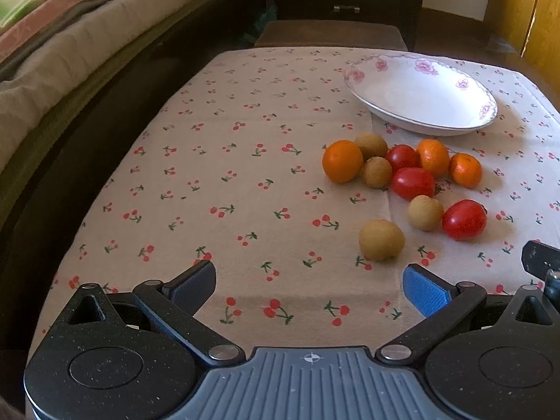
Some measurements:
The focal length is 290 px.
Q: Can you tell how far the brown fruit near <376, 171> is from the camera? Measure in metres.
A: 0.228 m.
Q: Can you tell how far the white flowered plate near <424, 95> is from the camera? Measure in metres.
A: 0.335 m.
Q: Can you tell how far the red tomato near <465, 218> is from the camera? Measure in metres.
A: 0.191 m.
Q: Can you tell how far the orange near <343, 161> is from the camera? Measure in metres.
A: 0.227 m.
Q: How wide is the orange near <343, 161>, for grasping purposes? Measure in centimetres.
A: 3.4 cm, roughly.
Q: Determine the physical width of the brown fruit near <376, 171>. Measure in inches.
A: Approximately 1.0 in.
